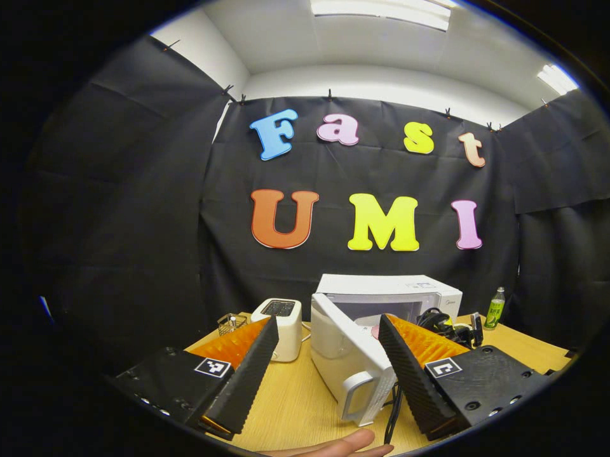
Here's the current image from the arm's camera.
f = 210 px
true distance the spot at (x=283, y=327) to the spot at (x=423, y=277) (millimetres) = 526
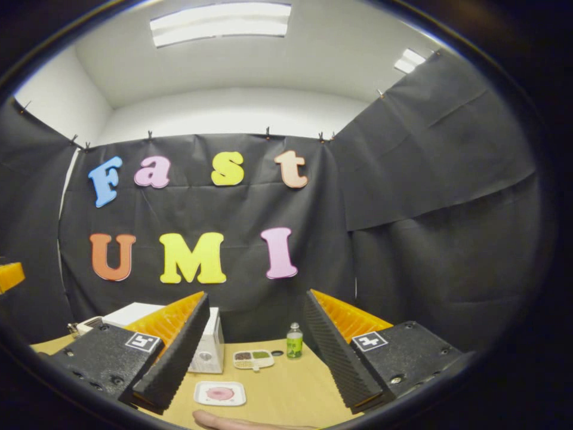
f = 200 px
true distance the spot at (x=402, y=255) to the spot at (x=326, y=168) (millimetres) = 749
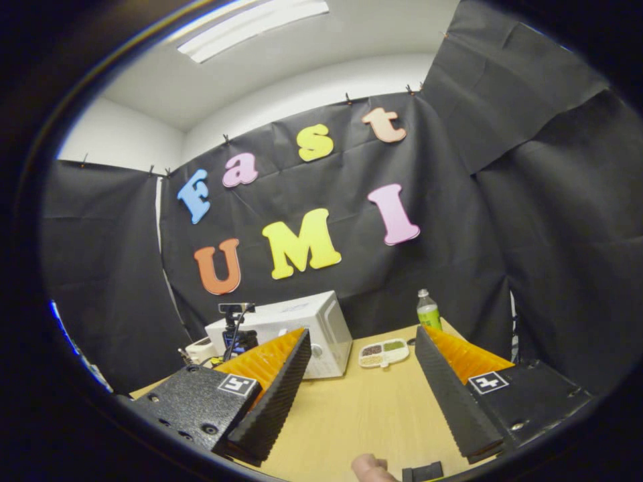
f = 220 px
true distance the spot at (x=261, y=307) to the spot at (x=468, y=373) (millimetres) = 839
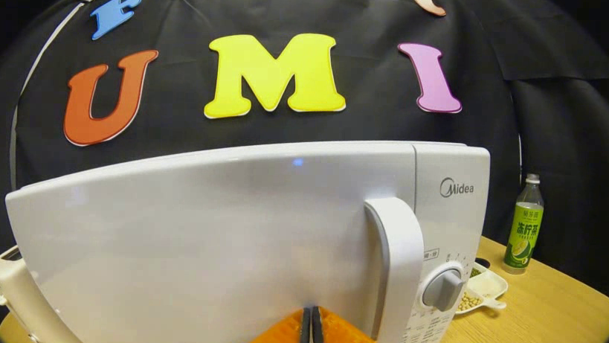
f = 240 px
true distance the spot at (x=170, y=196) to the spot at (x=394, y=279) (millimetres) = 117
